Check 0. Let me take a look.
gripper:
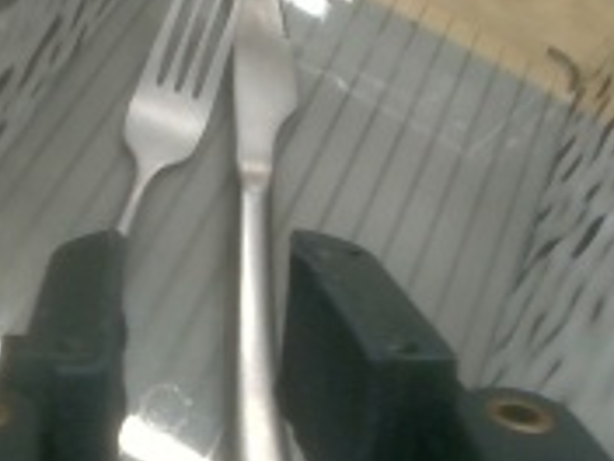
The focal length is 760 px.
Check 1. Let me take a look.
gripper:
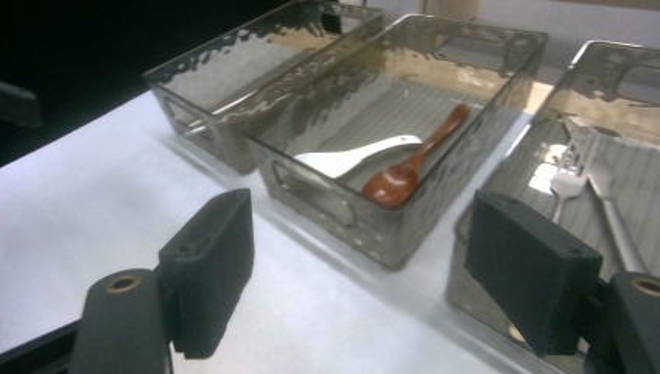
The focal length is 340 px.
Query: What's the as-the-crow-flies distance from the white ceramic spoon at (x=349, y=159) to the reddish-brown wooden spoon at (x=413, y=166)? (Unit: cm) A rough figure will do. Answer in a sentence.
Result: The distance separating the white ceramic spoon at (x=349, y=159) and the reddish-brown wooden spoon at (x=413, y=166) is roughly 6 cm.
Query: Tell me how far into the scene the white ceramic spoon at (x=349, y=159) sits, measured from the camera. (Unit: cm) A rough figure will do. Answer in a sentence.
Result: The white ceramic spoon at (x=349, y=159) is at a depth of 32 cm.
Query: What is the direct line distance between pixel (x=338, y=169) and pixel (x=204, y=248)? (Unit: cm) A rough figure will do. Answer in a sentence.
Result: The vector from pixel (x=338, y=169) to pixel (x=204, y=248) has a length of 25 cm.
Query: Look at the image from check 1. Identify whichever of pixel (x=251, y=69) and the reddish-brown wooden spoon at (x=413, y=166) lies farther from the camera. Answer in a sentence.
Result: Depth comparison of pixel (x=251, y=69) and the reddish-brown wooden spoon at (x=413, y=166): the farther is pixel (x=251, y=69).
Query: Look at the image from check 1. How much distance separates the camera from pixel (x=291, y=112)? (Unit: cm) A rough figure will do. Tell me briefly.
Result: In camera coordinates, pixel (x=291, y=112) has a depth of 31 cm.
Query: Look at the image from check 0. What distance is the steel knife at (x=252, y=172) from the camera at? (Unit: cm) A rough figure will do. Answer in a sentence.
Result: The steel knife at (x=252, y=172) is at a depth of 23 cm.
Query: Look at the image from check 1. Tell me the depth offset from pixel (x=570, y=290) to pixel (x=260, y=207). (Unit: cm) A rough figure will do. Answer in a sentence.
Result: Along the optical axis, pixel (x=260, y=207) is offset behind pixel (x=570, y=290) by 25 cm.
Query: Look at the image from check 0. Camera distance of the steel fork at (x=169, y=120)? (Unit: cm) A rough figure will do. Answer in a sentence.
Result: The photo places the steel fork at (x=169, y=120) at a depth of 23 cm.
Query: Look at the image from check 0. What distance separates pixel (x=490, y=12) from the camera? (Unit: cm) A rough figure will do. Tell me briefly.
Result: The camera sees pixel (x=490, y=12) at a depth of 28 cm.
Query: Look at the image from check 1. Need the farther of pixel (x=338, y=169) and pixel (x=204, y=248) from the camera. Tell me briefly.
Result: For pixel (x=338, y=169) versus pixel (x=204, y=248), the deeper object is pixel (x=338, y=169).
